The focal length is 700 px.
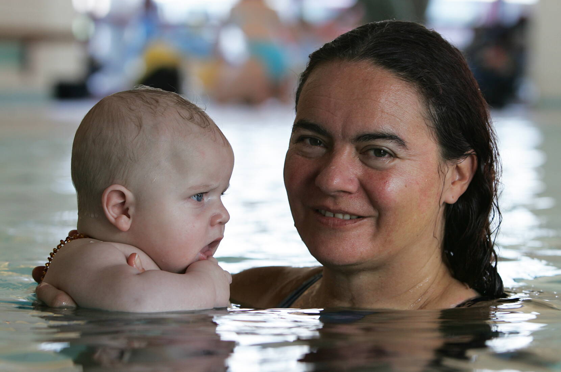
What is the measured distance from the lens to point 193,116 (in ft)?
7.46

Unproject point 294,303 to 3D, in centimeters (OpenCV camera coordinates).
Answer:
(6, 47, 280)

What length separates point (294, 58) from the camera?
1000 inches

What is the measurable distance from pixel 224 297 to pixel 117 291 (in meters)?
0.36

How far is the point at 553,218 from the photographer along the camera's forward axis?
5078 millimetres

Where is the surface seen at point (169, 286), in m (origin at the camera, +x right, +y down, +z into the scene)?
(-0.32, 0.29, 2.04)

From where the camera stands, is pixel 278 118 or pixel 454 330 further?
pixel 278 118

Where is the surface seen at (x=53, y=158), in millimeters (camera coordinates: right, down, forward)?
(-2732, -327, 8453)

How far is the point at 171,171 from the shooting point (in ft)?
7.11

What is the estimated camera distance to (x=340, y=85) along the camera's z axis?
7.52ft

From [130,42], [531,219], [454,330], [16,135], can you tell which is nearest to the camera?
[454,330]

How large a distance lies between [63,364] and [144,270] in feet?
1.57

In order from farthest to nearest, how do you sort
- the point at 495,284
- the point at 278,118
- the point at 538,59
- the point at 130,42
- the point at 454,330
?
1. the point at 130,42
2. the point at 538,59
3. the point at 278,118
4. the point at 495,284
5. the point at 454,330

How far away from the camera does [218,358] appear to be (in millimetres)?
1740

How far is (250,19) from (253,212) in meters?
17.2

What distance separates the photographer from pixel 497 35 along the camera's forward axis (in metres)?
21.6

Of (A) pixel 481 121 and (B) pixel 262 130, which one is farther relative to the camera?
(B) pixel 262 130

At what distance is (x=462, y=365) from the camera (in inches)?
68.4

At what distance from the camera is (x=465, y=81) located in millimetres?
2357

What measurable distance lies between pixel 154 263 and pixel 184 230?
0.15 metres

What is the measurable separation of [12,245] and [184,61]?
21878 mm

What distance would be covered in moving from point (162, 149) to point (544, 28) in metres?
19.9

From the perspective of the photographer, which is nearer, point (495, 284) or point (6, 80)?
point (495, 284)
